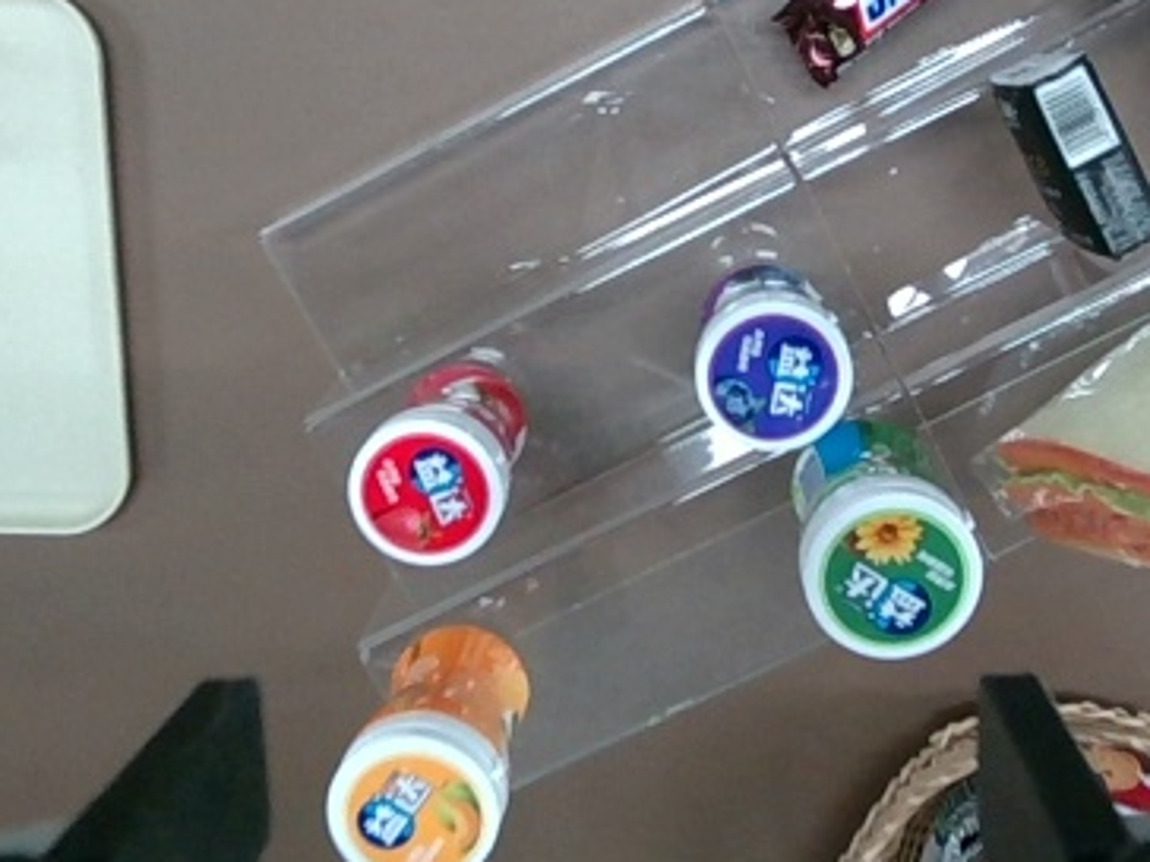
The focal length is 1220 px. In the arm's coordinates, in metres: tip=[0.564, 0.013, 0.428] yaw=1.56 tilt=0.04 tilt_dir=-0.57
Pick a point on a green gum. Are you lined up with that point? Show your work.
Green gum: pixel (892, 566)
Going straight down, the gripper lands at: (709, 238)
Gap right in the image: about 0.059 m
Gap up in the image: about -0.072 m
Image right, in the arm's axes = (cos(yaw), sin(yaw)) = (cos(1.56), sin(1.56)) = (0.011, 1.000)
Image up, in the arm's axes = (-sin(yaw), cos(yaw)) = (-1.000, 0.011)
Move = gap right * image right + gap up * image up = 0.059 * (0.011, 1.000) + (-0.072) * (-1.000, 0.011) = (0.073, 0.058) m
New position = tip + move = (0.564, 0.013) + (0.073, 0.058) = (0.637, 0.071) m
Length of the move = sqrt(0.073^2 + 0.058^2) = 0.093 m
Lined up (within 0.02 m)? 0.093 >= 0.02, so no
